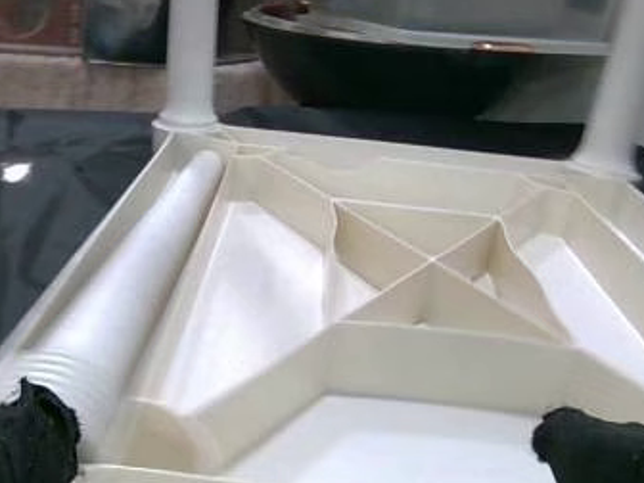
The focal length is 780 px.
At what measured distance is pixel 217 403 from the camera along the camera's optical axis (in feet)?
0.80

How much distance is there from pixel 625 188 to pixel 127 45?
0.77m

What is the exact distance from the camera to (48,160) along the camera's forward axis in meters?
0.61

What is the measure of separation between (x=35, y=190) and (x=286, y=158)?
0.18m

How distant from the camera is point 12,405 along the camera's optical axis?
3.56 inches

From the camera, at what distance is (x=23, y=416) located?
0.282 feet

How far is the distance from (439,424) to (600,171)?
35.5 cm

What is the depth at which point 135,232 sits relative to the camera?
14.70 inches

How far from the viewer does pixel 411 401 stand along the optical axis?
28.2 cm

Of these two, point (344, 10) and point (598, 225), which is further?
point (344, 10)

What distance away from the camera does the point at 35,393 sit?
0.305 ft

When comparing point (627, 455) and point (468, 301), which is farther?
point (468, 301)

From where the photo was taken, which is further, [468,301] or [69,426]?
[468,301]

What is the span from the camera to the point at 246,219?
49.9cm

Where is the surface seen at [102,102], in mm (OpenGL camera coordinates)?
(-311, 195, -1109)

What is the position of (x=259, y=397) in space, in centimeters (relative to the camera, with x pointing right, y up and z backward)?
(-2.1, -5.2, -25.7)

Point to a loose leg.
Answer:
(127,305)

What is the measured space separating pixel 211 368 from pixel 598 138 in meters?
0.39
